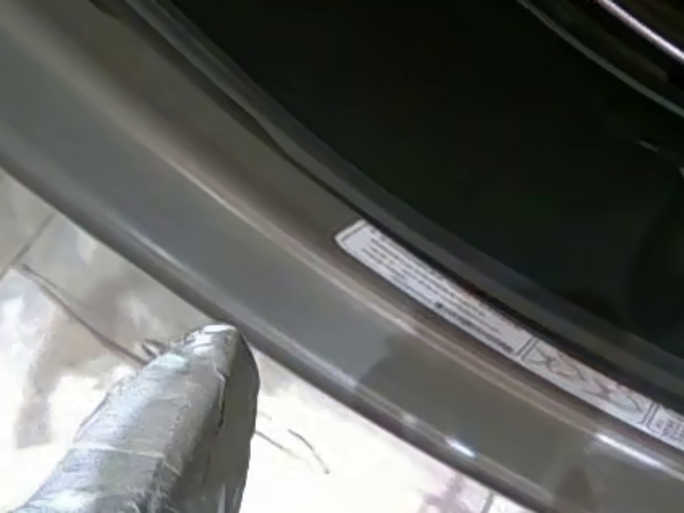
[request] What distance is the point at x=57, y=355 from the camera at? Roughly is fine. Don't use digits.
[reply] Twenty-six inches
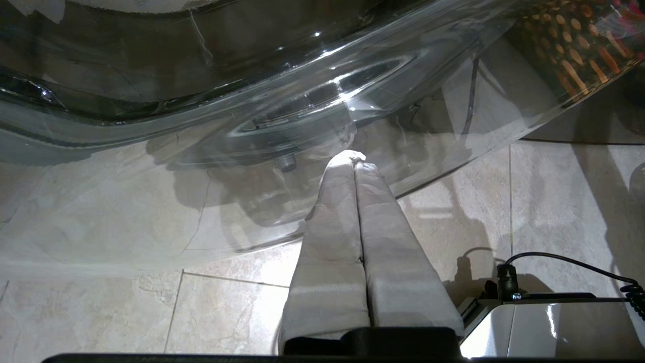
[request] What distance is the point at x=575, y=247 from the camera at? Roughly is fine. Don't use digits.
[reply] Twenty-eight inches
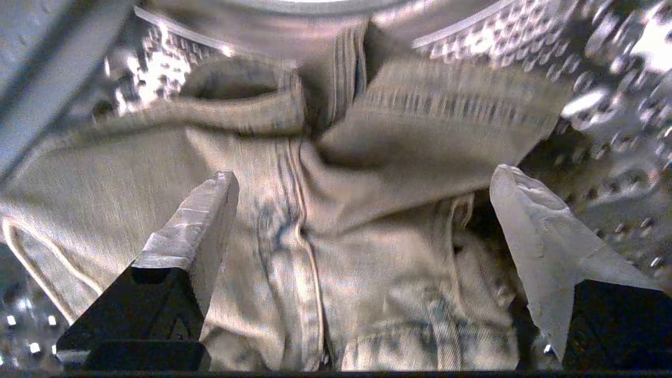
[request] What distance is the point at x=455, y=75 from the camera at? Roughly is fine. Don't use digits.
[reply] Eight inches
